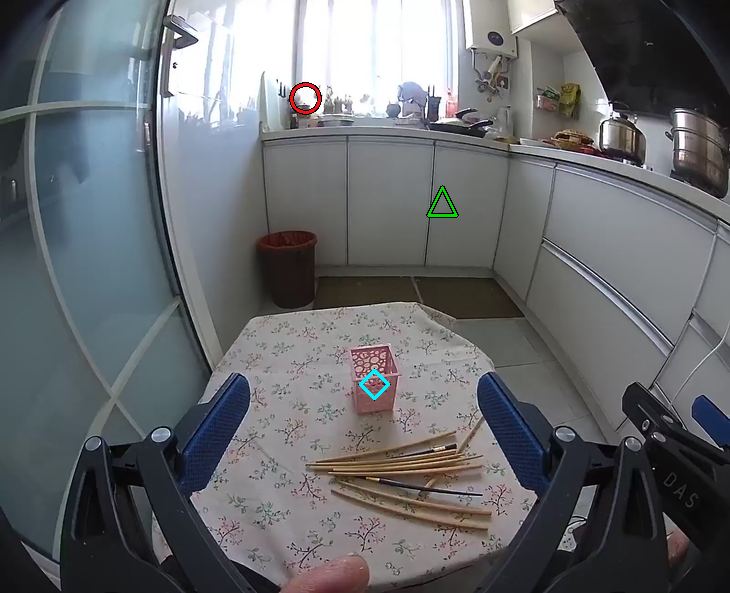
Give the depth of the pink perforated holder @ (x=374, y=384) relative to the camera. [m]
0.44
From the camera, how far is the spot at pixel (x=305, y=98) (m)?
1.46
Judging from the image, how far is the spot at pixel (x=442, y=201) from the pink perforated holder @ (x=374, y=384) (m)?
1.10
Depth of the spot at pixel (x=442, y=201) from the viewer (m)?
1.29
